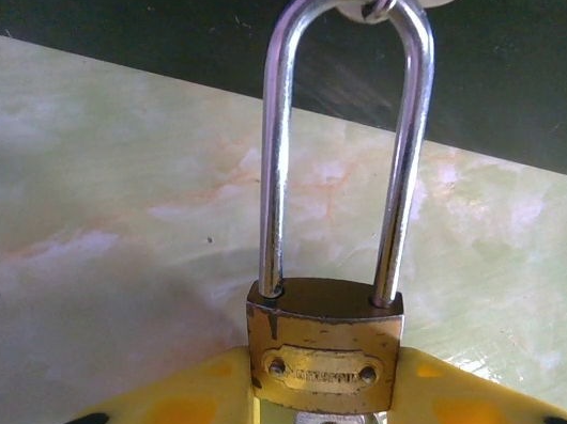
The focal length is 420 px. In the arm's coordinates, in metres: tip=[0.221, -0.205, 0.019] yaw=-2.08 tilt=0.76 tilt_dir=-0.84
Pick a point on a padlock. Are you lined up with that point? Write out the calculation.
Padlock: at (323, 335)
Spot straight below the gripper: (322, 346)
Offset right in the image: about -0.006 m
Offset up in the image: about 0.004 m
Image right, in the arm's axes = (cos(yaw), sin(yaw)) = (cos(-2.08), sin(-2.08)) = (-0.487, -0.873)
Image up, in the arm's axes = (-sin(yaw), cos(yaw)) = (0.873, -0.487)
Move = offset right * image right + offset up * image up = -0.006 * (-0.487, -0.873) + 0.004 * (0.873, -0.487) = (0.006, 0.003) m
Target = tip + move = (0.221, -0.205) + (0.006, 0.003) = (0.227, -0.202) m
Distance to move = sqrt(0.006^2 + 0.003^2) = 0.007 m
Lined up (within 0.02 m)? 0.007 < 0.02, so yes
